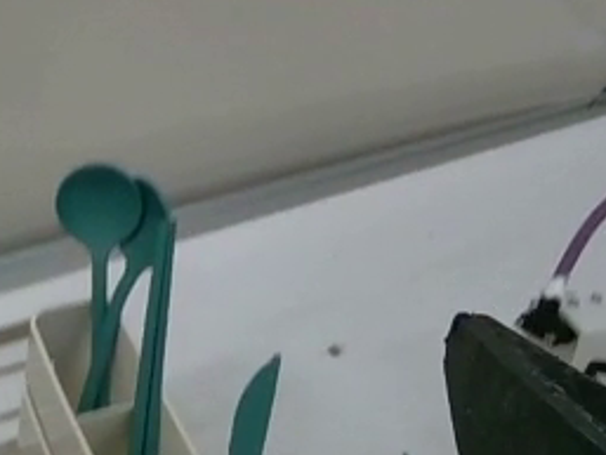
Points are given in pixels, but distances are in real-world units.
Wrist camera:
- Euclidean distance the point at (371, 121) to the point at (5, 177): 339mm.
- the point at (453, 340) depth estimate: 152mm.
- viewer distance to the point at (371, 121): 852mm.
